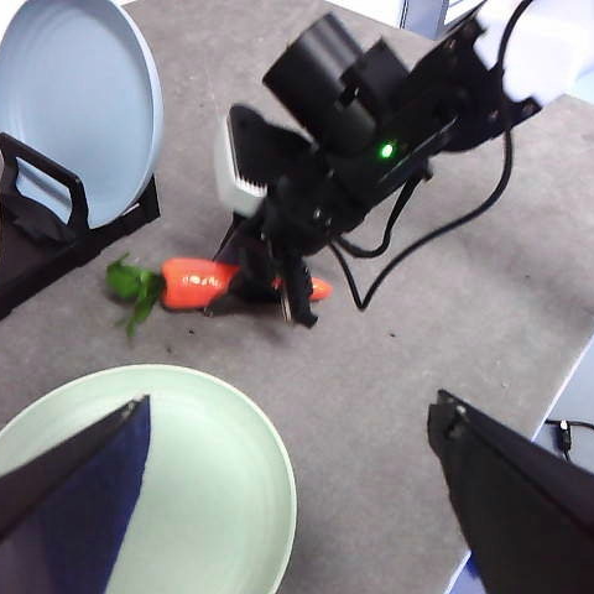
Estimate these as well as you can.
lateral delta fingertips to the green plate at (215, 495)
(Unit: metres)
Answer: My estimate is 0.05m to the left.
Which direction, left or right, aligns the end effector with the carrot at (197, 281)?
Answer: Confirmed: left.
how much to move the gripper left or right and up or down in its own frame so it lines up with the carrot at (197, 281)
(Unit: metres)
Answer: The gripper should go 0.08m to the left and 0.07m down.
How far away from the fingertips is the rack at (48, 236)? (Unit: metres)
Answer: That's about 0.43m.
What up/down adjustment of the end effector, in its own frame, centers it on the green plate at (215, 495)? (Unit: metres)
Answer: It's 0.18m down.
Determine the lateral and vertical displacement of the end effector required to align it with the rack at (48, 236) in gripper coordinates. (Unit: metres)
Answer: In the gripper frame, pointing the fingers straight at the rack at (48, 236) calls for a shift of 0.21m to the left and 0.05m down.
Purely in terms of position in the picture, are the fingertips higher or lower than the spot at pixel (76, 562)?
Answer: In the picture, the fingertips appear higher than the spot at pixel (76, 562).
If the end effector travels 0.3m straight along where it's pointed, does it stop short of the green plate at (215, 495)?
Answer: No.
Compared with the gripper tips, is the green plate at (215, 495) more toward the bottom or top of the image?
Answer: The green plate at (215, 495) is nearer the bottom of the image than the gripper tips.
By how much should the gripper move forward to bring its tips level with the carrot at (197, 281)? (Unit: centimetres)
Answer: Around 31cm forward.
